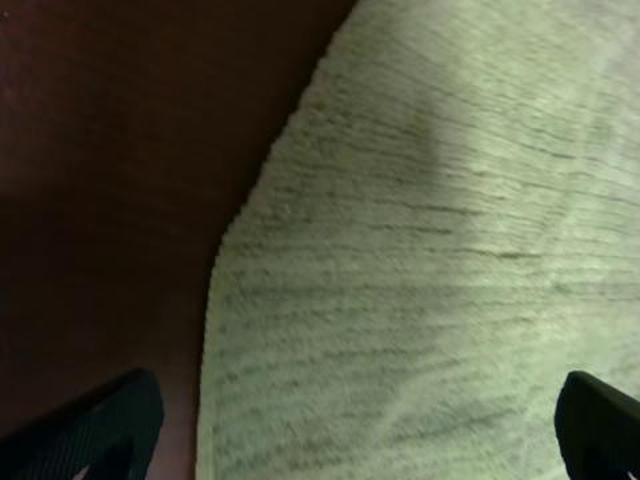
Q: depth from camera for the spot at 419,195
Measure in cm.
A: 14.7 cm or so.
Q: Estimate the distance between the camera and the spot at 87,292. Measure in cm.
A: 10.5 cm or so.
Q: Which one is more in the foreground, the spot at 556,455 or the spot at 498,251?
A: I'd say the spot at 498,251.
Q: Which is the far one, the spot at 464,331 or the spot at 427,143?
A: Farther: the spot at 464,331
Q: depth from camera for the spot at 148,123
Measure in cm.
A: 10.4 cm from the camera.
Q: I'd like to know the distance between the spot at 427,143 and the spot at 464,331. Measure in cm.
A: 7.7 cm
